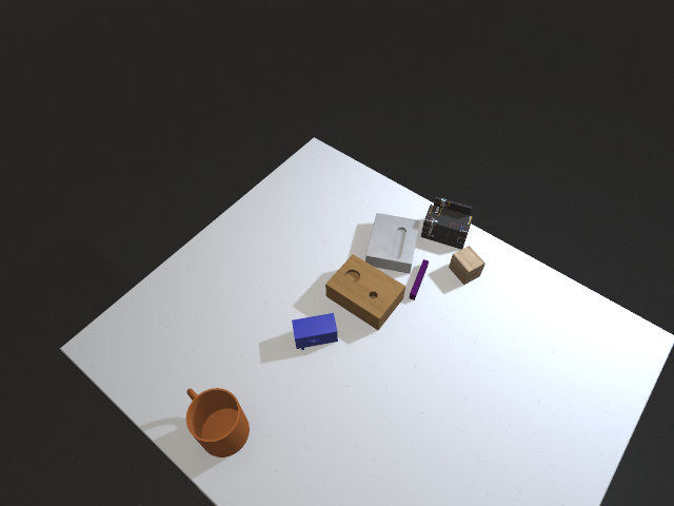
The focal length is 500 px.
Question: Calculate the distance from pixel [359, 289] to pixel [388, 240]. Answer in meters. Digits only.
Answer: 0.14

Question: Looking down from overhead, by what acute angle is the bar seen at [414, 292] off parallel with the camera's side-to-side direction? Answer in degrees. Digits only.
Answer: 67

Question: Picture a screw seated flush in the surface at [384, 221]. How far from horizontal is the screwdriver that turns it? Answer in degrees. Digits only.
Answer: 90

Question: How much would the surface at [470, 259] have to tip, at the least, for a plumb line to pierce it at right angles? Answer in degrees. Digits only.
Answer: 0

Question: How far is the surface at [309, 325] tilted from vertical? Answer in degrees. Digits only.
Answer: 90

